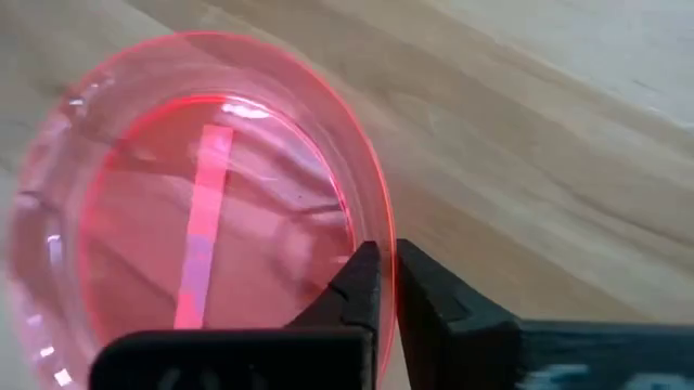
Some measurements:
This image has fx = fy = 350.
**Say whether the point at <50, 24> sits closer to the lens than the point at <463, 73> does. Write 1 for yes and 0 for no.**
0

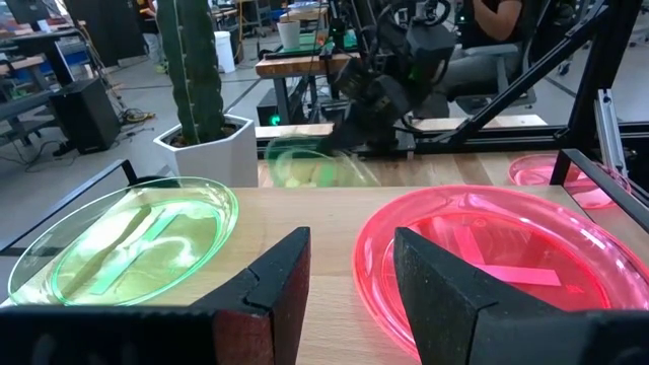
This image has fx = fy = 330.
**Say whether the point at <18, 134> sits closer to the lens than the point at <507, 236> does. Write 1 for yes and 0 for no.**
0

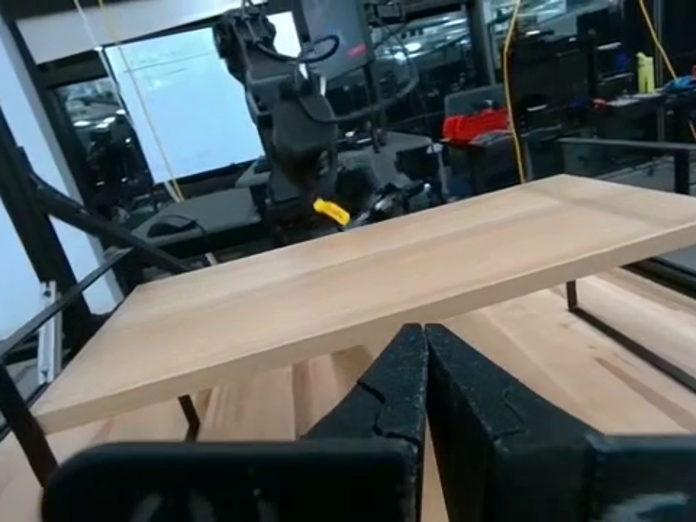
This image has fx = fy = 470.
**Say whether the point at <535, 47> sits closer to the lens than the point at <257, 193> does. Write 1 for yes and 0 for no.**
0

